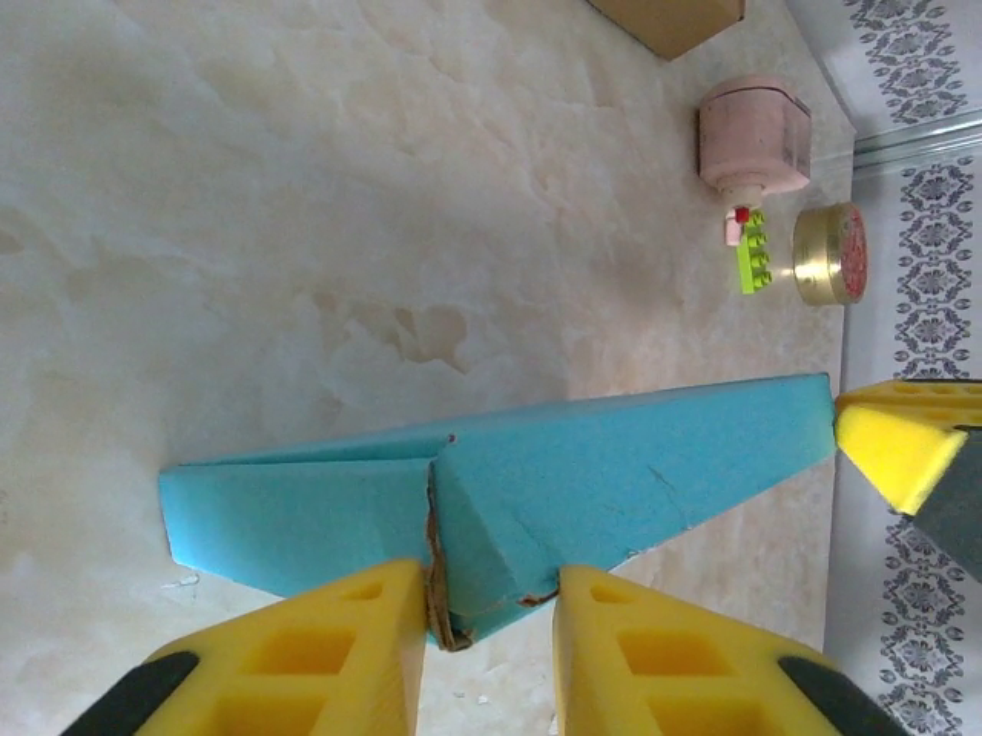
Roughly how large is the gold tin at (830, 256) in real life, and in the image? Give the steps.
Real size ≈ 9.1 cm
Endpoints: (830, 207), (830, 304)
Size in pixels = 304 - 207 = 97 px
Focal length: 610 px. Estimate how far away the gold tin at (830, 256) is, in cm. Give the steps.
Depth = focal length · real size / size in pixels = 610 · 9.1 / 97 = 57.2 cm
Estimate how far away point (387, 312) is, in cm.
24.0
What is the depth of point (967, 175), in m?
0.705
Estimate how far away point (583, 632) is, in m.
0.070
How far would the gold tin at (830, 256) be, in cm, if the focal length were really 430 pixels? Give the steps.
Depth = focal length · real size / size in pixels = 430 · 9.1 / 97 = 40.3 cm
